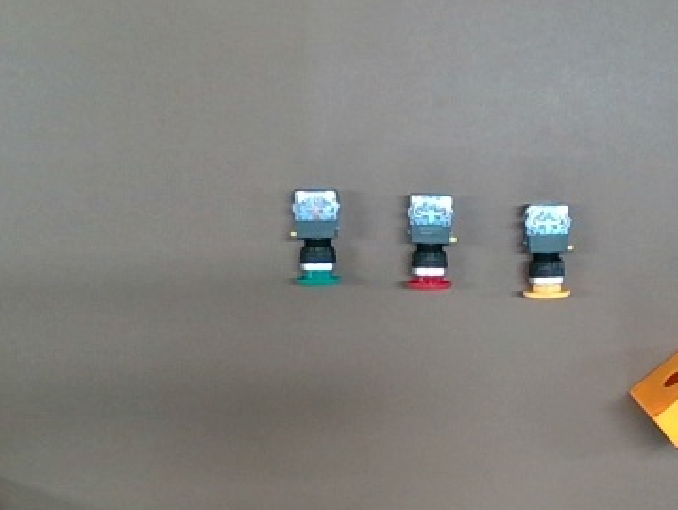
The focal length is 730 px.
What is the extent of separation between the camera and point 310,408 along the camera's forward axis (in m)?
0.643

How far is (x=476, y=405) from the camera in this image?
62.5cm

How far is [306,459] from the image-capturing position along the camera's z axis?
2.129ft

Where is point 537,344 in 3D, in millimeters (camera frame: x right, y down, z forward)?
(171, 77, 612)

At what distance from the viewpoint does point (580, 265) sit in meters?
0.599

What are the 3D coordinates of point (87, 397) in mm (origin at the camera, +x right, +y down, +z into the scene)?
(-218, 126, 664)

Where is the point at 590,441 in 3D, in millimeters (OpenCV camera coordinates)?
(222, 165, 617)

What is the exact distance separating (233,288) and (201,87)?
0.164 metres

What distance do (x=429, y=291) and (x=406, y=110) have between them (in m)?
0.150

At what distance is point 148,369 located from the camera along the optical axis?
655 mm

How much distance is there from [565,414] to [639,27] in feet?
1.075

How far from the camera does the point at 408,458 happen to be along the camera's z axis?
63.8 cm

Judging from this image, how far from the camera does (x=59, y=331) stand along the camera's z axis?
659mm

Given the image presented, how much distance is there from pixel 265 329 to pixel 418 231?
0.160 meters

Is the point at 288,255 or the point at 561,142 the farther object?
the point at 288,255

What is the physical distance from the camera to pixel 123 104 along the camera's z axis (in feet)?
2.063

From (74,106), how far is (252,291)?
204mm

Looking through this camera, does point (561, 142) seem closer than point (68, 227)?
Yes

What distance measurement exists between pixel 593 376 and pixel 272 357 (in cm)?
28.0

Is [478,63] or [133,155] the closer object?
[478,63]

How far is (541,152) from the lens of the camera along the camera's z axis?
593mm
